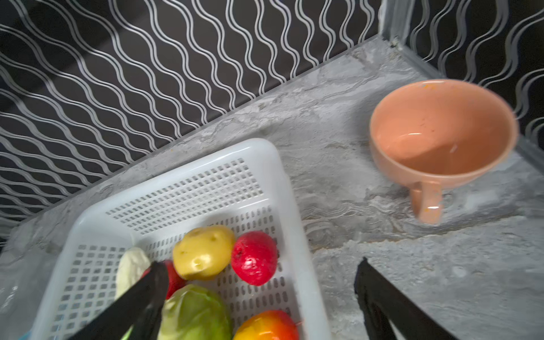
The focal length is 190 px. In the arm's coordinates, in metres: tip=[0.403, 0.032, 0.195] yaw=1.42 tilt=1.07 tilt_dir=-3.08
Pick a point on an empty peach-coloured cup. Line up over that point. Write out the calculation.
Empty peach-coloured cup: at (441, 164)
Where the gripper would land: (295, 280)
Offset right in the image ~ 0.177 m
Offset up in the image ~ 0.117 m
Image right, in the arm's axes = (cos(yaw), sin(yaw)) = (cos(1.42), sin(1.42)) = (0.150, 0.989)
Image up, in the arm's axes = (-sin(yaw), cos(yaw)) = (-0.989, 0.150)
Move = offset right * image right + offset up * image up = 0.177 * (0.150, 0.989) + 0.117 * (-0.989, 0.150) = (-0.089, 0.193) m
Goal = tip + move = (0.403, 0.032) + (-0.089, 0.193) = (0.314, 0.225) m
Length of the move = sqrt((-0.089)**2 + 0.193**2) = 0.213 m
Lined up already (within 0.02 m)? 0.213 >= 0.02, so no
